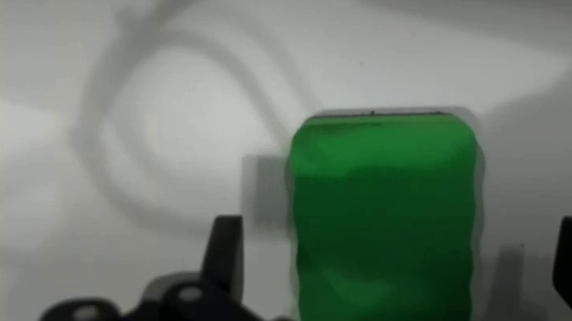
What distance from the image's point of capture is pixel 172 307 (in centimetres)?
11.0

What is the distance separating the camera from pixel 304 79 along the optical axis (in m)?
0.192

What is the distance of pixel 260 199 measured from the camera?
0.202 meters

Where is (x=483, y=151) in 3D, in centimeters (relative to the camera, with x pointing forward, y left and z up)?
(18.9, -6.4, 0.3)

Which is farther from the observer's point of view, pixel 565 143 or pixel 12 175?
pixel 12 175

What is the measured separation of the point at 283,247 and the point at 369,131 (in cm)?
5.4

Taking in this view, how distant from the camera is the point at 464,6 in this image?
0.597ft

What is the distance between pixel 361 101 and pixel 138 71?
0.076m

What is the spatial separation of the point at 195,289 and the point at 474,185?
99 mm

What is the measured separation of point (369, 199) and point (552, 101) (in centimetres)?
6.6

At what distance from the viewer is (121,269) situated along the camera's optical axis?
0.700 feet

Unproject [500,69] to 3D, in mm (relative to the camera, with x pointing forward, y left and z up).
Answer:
(184, -68, 29)

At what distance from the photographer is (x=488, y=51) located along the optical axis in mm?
183

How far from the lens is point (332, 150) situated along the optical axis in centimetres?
17.9

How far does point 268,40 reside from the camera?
0.191 metres

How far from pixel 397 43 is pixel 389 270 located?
0.238ft

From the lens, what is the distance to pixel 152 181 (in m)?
0.205

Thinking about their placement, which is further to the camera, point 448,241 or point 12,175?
point 12,175

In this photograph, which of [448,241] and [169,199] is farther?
[169,199]

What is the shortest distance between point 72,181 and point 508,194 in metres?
0.151

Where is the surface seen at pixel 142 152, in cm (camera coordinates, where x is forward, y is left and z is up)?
(20.4, 5.0, 0.3)
